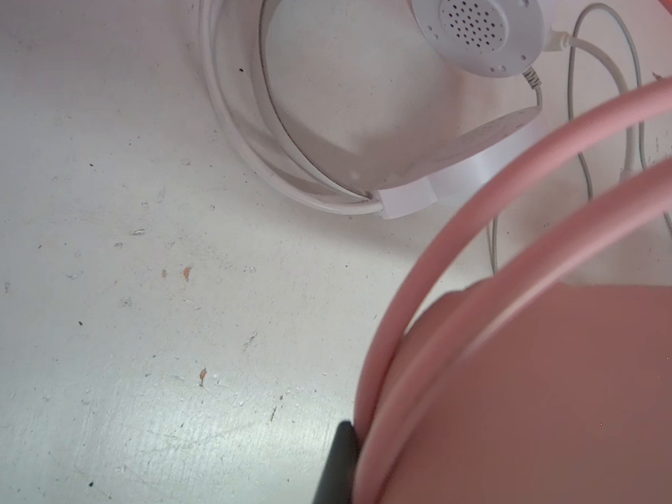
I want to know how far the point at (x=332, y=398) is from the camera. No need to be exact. 11 inches
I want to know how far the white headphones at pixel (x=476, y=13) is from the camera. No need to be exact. 9 inches
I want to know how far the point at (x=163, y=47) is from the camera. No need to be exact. 9 inches
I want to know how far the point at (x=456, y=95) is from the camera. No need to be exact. 12 inches
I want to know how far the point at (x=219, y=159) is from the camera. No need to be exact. 9 inches
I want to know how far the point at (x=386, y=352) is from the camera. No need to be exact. 3 inches
